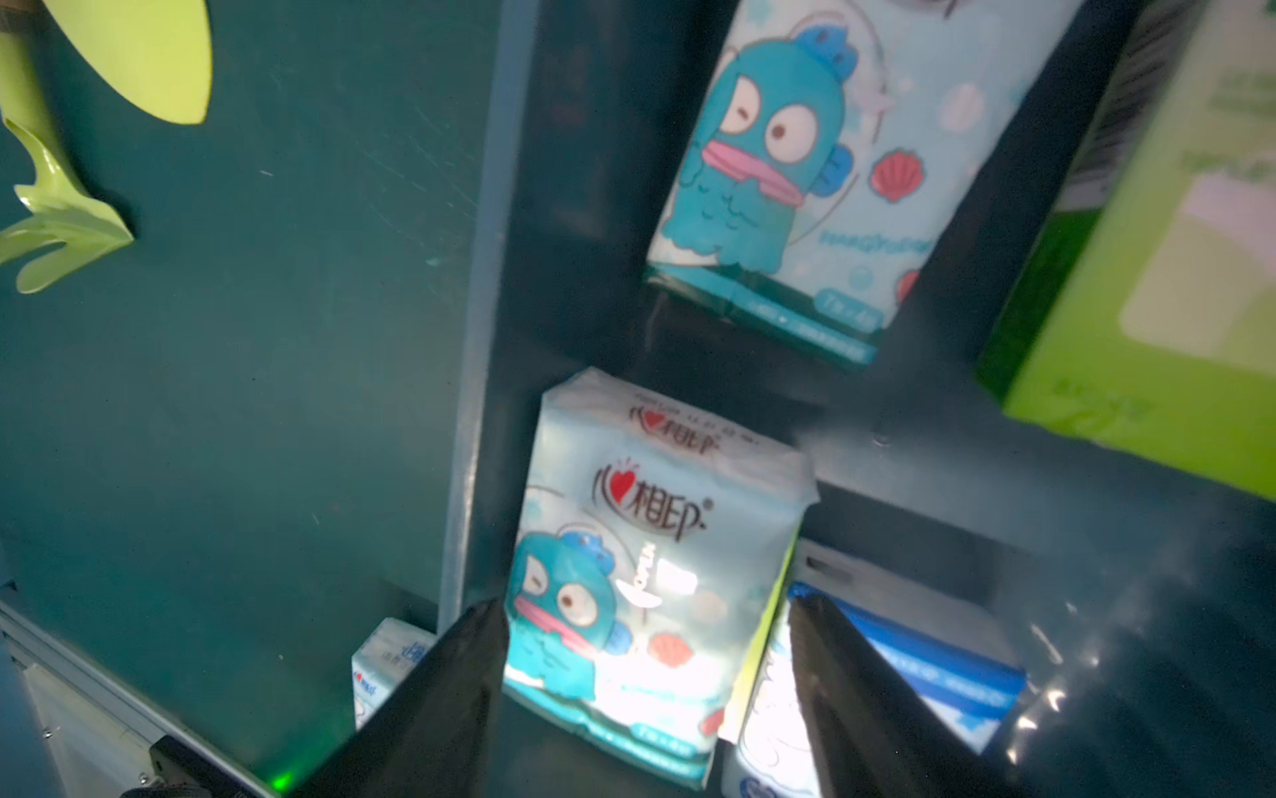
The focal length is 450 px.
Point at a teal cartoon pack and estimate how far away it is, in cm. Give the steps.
Location: (861, 101)
Edge pixels: (712, 78), (969, 185)
Apparent size = √((969 - 712)² + (185 - 78)²) = 278 px
Actual size ≈ 5.0 cm
Distance = focal length · actual size / apparent size = 450 · 5.0 / 278 = 8.1 cm
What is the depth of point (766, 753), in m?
0.120
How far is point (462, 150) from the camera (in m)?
0.136
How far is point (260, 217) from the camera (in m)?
0.169
